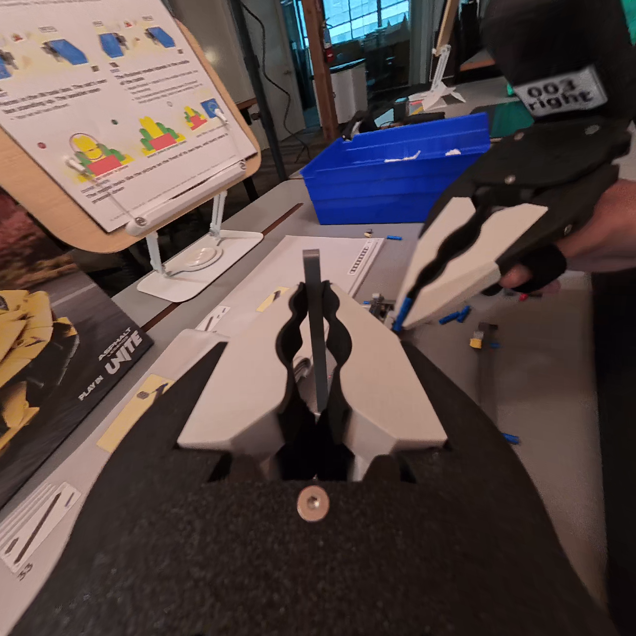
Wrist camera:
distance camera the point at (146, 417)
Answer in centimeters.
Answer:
~6.9cm
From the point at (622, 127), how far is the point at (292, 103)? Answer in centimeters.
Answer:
~623.9cm
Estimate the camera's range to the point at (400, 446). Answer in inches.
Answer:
~2.5in
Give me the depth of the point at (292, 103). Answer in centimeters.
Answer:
~497.1cm
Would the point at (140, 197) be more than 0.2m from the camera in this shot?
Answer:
yes
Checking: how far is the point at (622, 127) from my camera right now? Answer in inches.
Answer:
~5.6in
